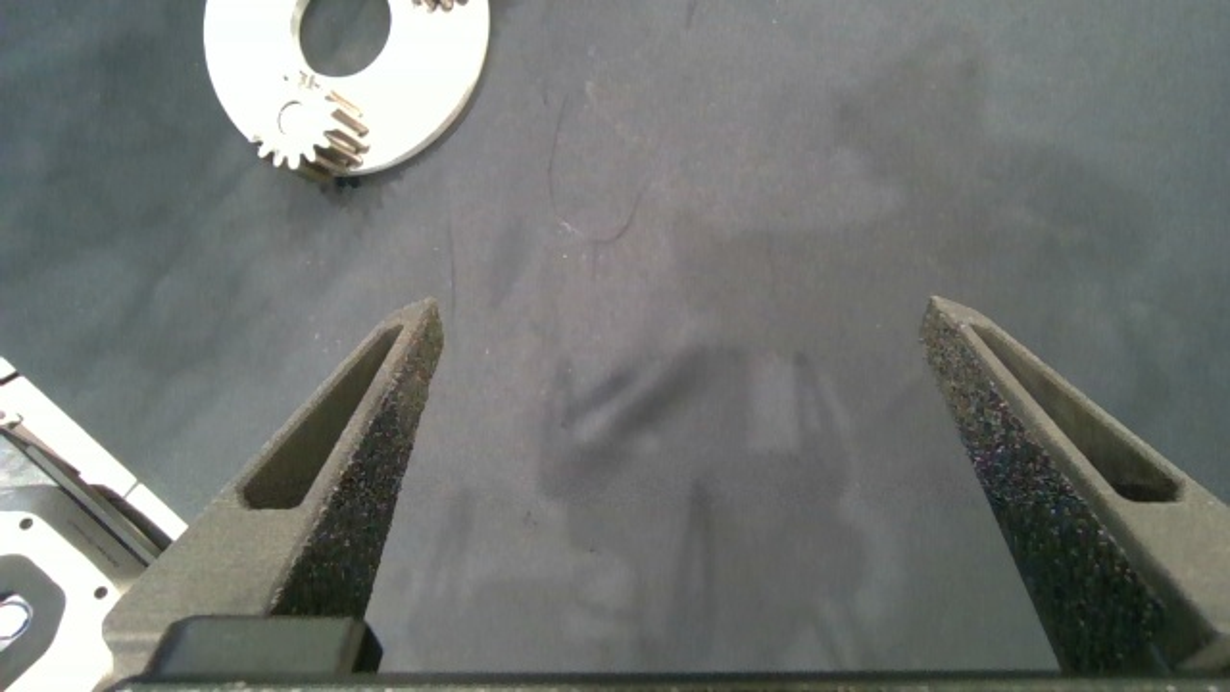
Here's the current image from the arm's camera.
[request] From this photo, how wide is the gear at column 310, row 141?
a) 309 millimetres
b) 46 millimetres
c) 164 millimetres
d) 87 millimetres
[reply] b
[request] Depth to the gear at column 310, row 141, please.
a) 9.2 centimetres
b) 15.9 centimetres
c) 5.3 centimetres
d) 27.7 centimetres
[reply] d
